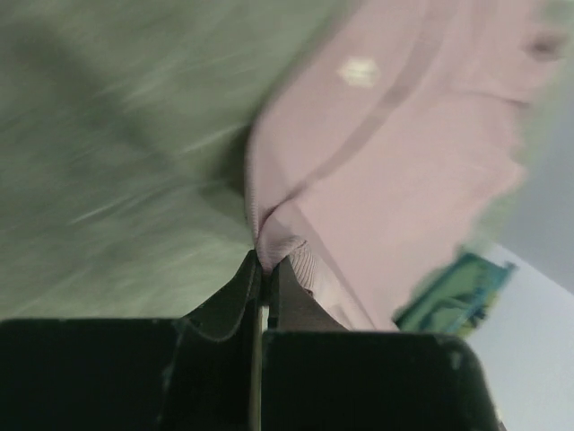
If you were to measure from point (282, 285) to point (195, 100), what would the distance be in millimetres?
97

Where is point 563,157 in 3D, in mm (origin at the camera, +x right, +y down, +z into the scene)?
(435, -94, 544)

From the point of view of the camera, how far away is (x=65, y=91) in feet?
0.400

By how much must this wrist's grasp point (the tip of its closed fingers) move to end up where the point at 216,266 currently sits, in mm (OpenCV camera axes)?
(-41, 15, 89)

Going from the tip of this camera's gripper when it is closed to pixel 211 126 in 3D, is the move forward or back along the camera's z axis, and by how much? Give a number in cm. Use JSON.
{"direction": "forward", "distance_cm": 1.9}

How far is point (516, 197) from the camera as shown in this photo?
71.5 centimetres

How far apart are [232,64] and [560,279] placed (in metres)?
0.986

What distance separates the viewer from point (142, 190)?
0.166 metres

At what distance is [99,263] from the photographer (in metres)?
0.176

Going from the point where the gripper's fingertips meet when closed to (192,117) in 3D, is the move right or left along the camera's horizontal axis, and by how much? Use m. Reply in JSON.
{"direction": "left", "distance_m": 0.037}

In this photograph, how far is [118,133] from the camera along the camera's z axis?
14.3 cm

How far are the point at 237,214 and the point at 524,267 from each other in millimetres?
941

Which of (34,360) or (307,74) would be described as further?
(307,74)

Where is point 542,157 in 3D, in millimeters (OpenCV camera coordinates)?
(427, -100, 578)

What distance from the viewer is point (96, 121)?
13.5 centimetres

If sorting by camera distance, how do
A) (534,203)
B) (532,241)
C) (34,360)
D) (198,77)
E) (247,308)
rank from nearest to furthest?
(34,360) < (247,308) < (198,77) < (534,203) < (532,241)

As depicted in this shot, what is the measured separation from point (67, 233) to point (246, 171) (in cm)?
9.4

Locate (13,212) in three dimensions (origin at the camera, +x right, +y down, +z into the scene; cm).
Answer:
(-10.6, -0.2, 13.5)

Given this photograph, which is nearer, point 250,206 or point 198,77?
point 198,77

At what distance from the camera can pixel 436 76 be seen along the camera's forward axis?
0.245 m

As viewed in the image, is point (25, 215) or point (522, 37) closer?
point (25, 215)

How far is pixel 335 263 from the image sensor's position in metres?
0.301

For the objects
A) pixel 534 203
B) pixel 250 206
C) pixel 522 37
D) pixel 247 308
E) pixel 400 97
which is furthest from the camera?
pixel 534 203

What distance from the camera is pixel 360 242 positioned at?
1.017ft

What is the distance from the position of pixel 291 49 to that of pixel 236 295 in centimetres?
12.8

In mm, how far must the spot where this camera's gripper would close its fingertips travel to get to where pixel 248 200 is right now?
67

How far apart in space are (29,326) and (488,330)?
1.022 metres
